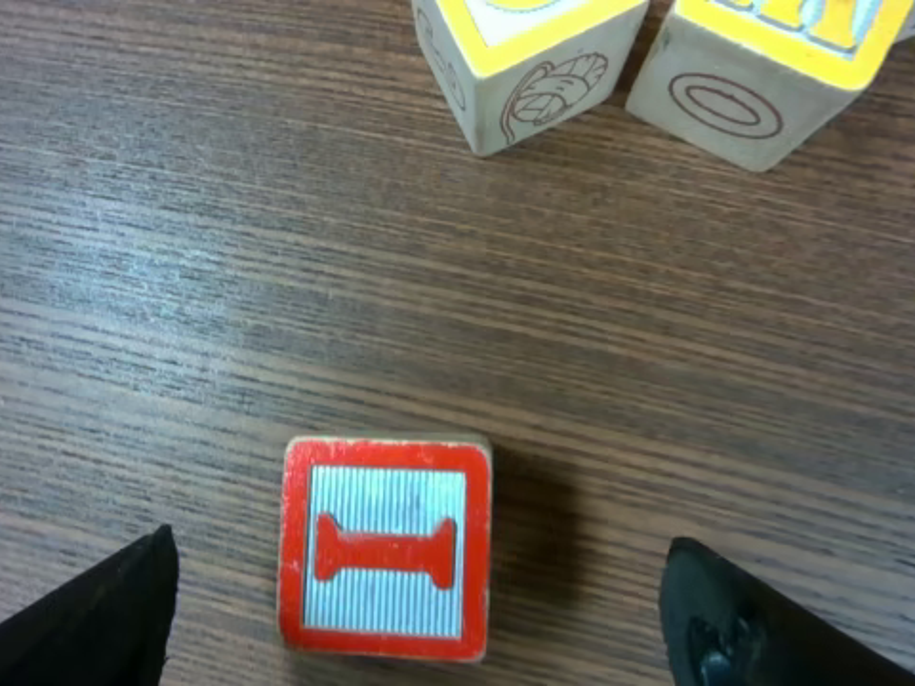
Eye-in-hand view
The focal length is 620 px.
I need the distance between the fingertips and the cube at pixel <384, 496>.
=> 1.6 cm, roughly.
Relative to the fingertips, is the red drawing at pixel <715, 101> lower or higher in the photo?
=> The red drawing at pixel <715, 101> is higher in the photo.
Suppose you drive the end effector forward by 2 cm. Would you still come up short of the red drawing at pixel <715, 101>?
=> Yes.
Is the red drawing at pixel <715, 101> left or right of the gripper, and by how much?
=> Best guess: 4.9 cm right.
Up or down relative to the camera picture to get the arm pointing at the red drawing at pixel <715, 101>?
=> It's up.
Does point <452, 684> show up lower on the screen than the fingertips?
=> Yes.
